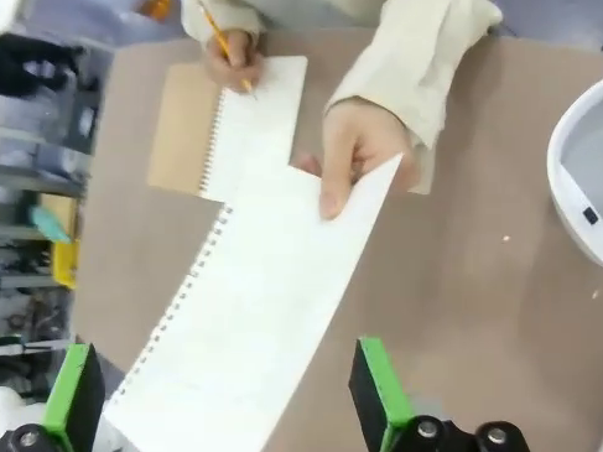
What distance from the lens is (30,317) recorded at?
267.1cm

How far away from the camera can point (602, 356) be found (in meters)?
0.353

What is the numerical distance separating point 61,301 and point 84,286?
193.1 centimetres

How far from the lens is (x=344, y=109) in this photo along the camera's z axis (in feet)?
0.994

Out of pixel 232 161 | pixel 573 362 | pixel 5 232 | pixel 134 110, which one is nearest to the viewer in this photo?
pixel 573 362

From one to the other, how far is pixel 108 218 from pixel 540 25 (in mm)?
1334

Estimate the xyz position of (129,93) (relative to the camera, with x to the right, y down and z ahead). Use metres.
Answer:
(-0.316, -0.250, 0.771)

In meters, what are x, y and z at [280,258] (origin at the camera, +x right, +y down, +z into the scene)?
(-0.013, 0.020, 0.283)

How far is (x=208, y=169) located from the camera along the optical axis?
641 millimetres

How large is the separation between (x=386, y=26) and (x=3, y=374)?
2.832m

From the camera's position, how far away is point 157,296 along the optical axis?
0.692 m

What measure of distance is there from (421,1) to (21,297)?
3.098 metres

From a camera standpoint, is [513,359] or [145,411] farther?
[513,359]

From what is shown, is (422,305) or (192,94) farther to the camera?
(192,94)

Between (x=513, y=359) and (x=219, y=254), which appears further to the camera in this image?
(x=513, y=359)

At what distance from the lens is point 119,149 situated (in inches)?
30.50

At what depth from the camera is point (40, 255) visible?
2218 mm

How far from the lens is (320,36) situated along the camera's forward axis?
0.548m

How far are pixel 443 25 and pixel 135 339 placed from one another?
0.664 m

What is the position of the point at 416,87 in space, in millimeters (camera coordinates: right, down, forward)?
(87, -103, 319)

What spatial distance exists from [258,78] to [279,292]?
1.335 ft

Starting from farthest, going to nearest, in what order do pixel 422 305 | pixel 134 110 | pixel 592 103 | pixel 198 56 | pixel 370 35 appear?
1. pixel 134 110
2. pixel 198 56
3. pixel 370 35
4. pixel 422 305
5. pixel 592 103

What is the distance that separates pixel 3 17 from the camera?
1.401 meters
